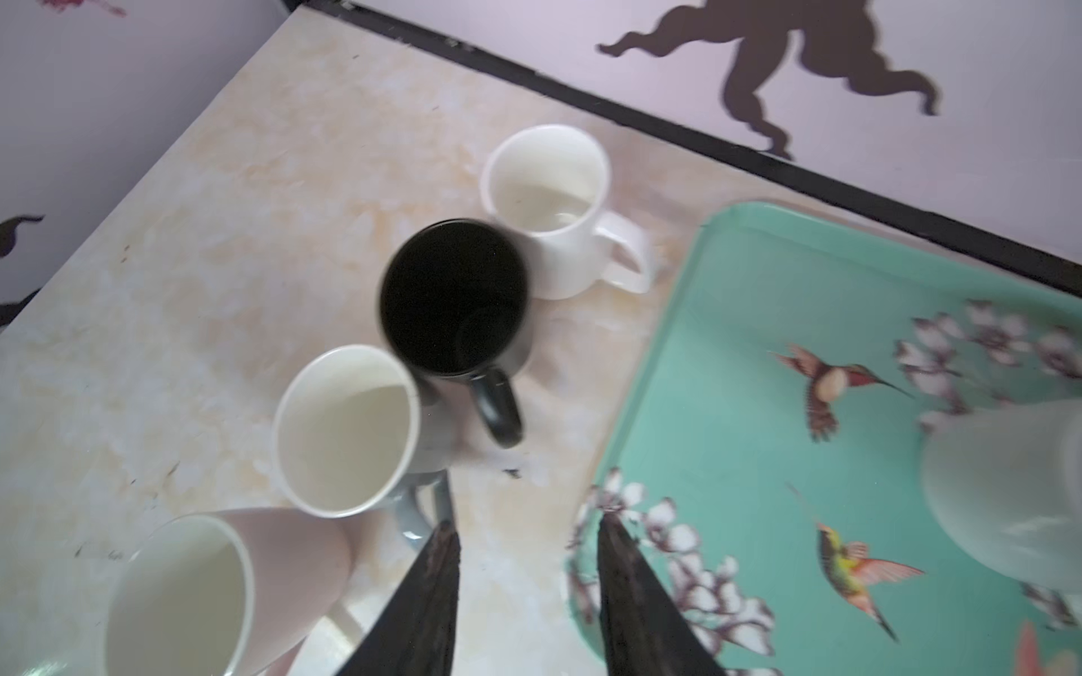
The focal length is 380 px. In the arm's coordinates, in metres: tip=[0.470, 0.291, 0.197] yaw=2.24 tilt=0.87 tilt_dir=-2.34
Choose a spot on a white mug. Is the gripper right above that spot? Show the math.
White mug: pixel (546, 177)
Going straight down, the gripper lands at: (563, 506)
Gap right in the image ≈ 0.002 m
Gap up in the image ≈ 0.197 m
Image right, in the arm's axes = (cos(yaw), sin(yaw)) = (cos(2.24), sin(2.24)) = (-0.620, 0.784)
Image up, in the arm's axes = (-sin(yaw), cos(yaw)) = (-0.784, -0.620)
Move = gap right × image right + gap up × image up = 0.002 × (-0.620, 0.784) + 0.197 × (-0.784, -0.620) = (-0.156, -0.121) m
New position = tip + move = (0.470, 0.291) + (-0.156, -0.121) = (0.314, 0.170) m
Distance to move = √((-0.156)² + (-0.121)²) = 0.197 m
Lined up (within 0.02 m)? 0.197 ≥ 0.02, so no
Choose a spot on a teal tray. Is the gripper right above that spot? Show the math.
Teal tray: pixel (719, 480)
Going straight down, the gripper lands at: (563, 506)
Gap right in the image ≈ 0.101 m
Gap up in the image ≈ 0.015 m
Image right, in the arm's axes = (cos(yaw), sin(yaw)) = (cos(2.24), sin(2.24)) = (-0.620, 0.784)
Image up, in the arm's axes = (-sin(yaw), cos(yaw)) = (-0.784, -0.620)
Move = gap right × image right + gap up × image up = 0.101 × (-0.620, 0.784) + 0.015 × (-0.784, -0.620) = (-0.074, 0.070) m
New position = tip + move = (0.470, 0.291) + (-0.074, 0.070) = (0.396, 0.361) m
Distance to move = √((-0.074)² + 0.070²) = 0.102 m
Lined up (within 0.02 m)? 0.102 ≥ 0.02, so no
